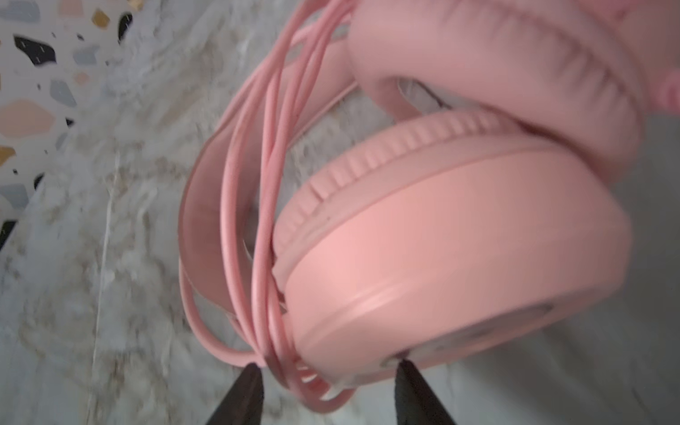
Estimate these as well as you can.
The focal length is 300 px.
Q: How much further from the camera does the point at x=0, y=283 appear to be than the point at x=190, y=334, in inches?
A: ~6.4 inches
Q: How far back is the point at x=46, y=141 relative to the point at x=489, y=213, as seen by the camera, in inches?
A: ~15.0 inches
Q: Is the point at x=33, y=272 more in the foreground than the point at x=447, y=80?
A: No
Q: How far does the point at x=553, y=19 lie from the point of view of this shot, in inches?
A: ~2.5 inches
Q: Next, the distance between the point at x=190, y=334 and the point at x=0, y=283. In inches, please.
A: ~14.4 inches
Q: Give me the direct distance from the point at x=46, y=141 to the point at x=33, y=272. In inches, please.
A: ~8.5 inches
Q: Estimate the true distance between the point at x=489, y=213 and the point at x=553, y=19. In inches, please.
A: ~1.6 inches
